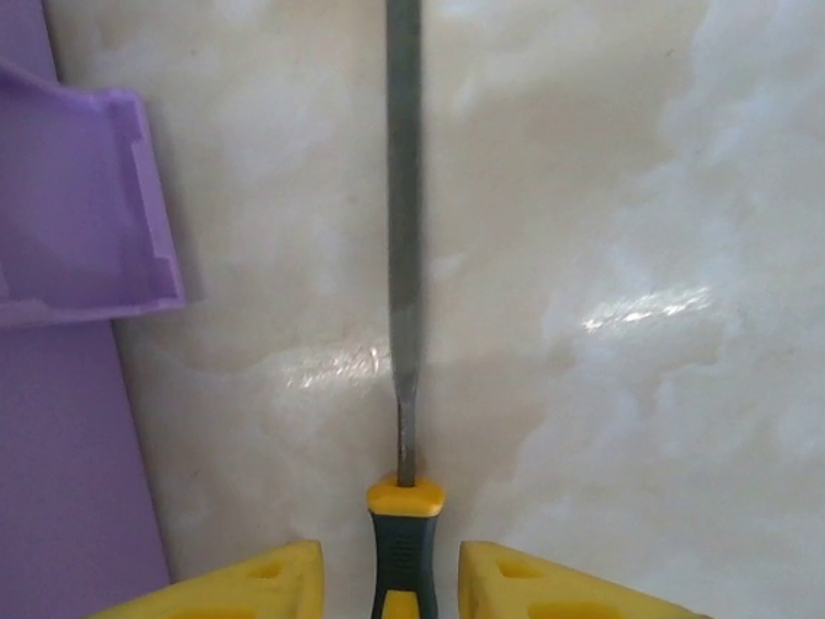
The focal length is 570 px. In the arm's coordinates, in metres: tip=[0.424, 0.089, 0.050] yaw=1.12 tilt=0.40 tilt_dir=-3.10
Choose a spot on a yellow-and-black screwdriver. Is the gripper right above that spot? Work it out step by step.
Yellow-and-black screwdriver: pixel (405, 580)
Spot straight below the gripper: (417, 505)
Gap right in the picture ≈ -0.003 m
Gap up in the picture ≈ -0.017 m
Picture right, in the arm's axes = (cos(yaw), sin(yaw)) = (cos(1.12), sin(1.12)) = (0.436, 0.900)
Picture up, in the arm's axes = (-sin(yaw), cos(yaw)) = (-0.900, 0.436)
Move = gap right × picture right + gap up × picture up = -0.003 × (0.436, 0.900) + (-0.017) × (-0.900, 0.436) = (0.014, -0.010) m
Target = tip + move = (0.424, 0.089) + (0.014, -0.010) = (0.438, 0.079) m
Length of the move = √(0.014² + (-0.010)²) = 0.017 m
Lined up (within 0.02 m)? 0.017 < 0.02, so yes
